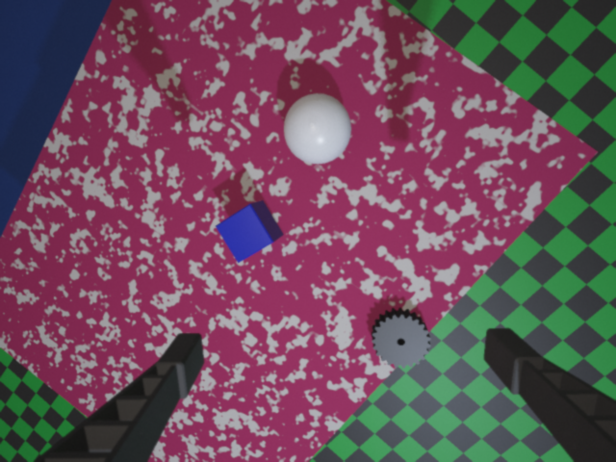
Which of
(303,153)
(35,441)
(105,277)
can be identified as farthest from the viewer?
(35,441)

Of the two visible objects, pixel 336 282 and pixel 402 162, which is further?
pixel 336 282

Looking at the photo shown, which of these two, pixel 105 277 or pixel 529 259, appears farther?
pixel 105 277

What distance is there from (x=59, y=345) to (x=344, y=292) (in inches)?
10.48

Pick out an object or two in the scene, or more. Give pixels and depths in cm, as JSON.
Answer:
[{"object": "ball", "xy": [317, 128], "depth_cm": 19.4}, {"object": "gear", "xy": [401, 346], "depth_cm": 23.7}, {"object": "block", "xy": [249, 230], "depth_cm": 22.4}]

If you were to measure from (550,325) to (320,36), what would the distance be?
25.2cm

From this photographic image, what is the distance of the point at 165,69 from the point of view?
247 mm

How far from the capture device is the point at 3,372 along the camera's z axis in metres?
0.325

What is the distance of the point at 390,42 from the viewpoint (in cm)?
21.8

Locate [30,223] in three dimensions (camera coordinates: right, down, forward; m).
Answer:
(-0.239, -0.006, 0.289)

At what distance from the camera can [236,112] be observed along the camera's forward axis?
243 millimetres

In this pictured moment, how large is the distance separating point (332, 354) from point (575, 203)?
196 mm

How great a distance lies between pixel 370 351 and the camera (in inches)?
10.08

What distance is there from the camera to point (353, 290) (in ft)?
0.820

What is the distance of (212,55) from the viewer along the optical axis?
23.9 centimetres

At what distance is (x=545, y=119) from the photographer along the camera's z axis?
0.691ft

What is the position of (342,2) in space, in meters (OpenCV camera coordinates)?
(0.022, -0.149, 0.219)

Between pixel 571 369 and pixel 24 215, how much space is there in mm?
445
